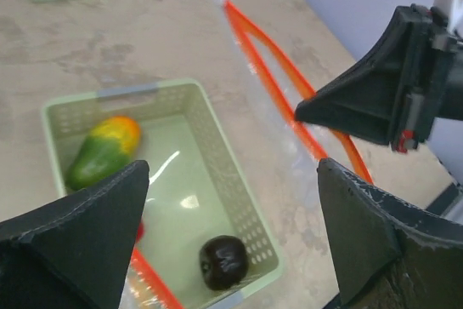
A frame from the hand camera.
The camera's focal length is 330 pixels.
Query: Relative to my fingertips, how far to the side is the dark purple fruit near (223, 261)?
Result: 2.5 cm to the left to line up with the dark purple fruit near (223, 261).
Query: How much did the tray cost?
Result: Can't tell from the photo
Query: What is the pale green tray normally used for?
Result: Holding or carrying items
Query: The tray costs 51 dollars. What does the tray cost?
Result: The tray costs 51 dollars.
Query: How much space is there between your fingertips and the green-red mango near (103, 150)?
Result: It measures 31.7 cm.
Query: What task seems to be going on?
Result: A robot seems to be picking or placing fruit-like items in a tray.
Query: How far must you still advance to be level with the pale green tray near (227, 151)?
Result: Approx. 18.3 cm.
